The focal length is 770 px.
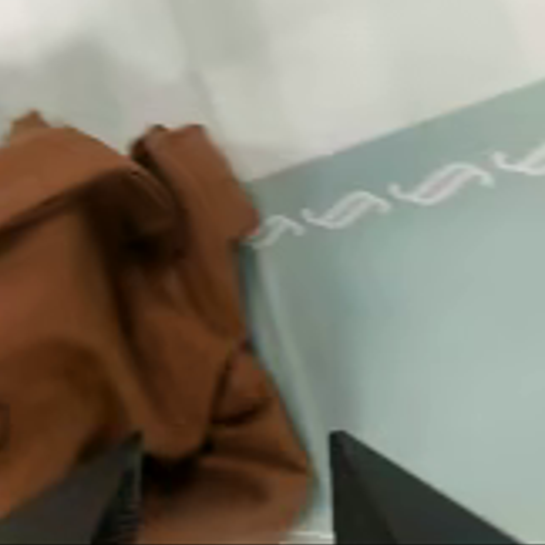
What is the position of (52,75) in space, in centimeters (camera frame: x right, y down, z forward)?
(-10.0, -8.9, 34.8)

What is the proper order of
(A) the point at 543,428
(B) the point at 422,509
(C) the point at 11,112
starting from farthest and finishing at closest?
(C) the point at 11,112 > (A) the point at 543,428 > (B) the point at 422,509

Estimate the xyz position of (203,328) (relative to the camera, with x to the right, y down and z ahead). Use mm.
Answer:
(-25, 20, 275)

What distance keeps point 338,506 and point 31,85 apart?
257mm

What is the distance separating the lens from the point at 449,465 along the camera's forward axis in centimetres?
26.2

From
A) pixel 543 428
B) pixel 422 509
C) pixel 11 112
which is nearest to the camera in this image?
pixel 422 509

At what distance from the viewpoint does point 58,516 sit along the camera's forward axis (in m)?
0.137

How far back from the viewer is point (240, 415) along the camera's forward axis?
279mm

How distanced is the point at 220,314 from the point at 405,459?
8.3 centimetres

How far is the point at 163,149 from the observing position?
27.3cm

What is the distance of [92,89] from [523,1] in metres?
0.186

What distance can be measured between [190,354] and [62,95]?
0.149 metres

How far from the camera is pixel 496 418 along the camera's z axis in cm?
25.0

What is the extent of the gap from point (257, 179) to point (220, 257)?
0.036 metres

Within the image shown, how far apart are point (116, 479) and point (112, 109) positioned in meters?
0.211

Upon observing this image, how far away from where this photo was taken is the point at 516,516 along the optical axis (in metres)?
0.250

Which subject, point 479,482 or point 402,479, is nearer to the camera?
point 402,479

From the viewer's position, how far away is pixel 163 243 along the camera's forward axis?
272mm

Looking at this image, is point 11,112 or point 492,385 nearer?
point 492,385

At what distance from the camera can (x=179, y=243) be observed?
27.4 centimetres

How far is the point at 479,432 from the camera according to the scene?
254mm

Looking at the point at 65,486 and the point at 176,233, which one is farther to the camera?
the point at 176,233

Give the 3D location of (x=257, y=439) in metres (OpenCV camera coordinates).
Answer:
(-0.005, 0.060, 0.277)
